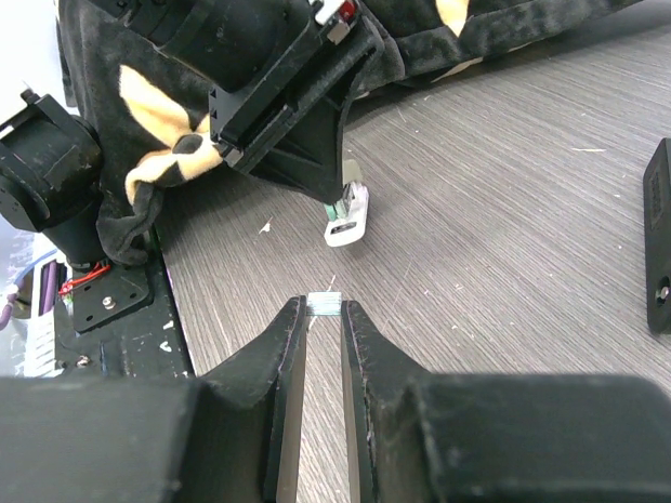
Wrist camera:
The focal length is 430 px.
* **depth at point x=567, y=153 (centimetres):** 37.3
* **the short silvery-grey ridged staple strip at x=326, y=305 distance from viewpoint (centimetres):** 14.7
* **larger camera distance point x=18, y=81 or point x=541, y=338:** point x=18, y=81
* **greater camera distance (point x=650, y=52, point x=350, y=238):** point x=650, y=52
